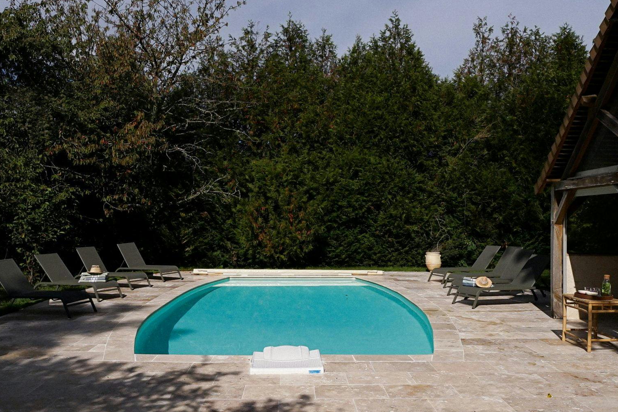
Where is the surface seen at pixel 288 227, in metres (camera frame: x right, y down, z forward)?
(-0.59, 0.60, 15.47)

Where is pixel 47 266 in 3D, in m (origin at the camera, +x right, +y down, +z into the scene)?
(-5.07, 1.17, 10.26)

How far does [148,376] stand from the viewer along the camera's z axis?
19.2 feet

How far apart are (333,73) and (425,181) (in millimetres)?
9870

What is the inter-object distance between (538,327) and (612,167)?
105 inches

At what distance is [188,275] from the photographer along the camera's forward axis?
1467 cm

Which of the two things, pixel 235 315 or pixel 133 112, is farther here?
pixel 133 112

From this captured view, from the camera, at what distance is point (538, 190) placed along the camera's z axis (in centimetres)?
945

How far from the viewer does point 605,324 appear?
29.0 ft

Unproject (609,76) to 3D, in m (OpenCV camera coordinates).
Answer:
(4.26, -1.85, 7.77)

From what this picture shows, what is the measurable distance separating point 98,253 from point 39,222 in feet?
11.5

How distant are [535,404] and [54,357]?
17.9ft

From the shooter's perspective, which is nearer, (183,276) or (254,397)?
(254,397)

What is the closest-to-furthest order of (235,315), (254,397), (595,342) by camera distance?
(254,397), (595,342), (235,315)

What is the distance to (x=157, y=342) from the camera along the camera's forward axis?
8695 mm

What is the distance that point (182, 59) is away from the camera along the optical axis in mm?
15532

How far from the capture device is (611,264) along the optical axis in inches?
369

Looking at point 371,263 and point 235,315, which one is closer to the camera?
point 235,315

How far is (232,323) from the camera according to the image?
33.0 ft

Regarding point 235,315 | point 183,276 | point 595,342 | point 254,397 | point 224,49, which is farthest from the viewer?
point 224,49

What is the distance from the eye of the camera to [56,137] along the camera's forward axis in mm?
12725

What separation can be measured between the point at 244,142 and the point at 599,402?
1364cm

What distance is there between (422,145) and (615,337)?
31.1 feet
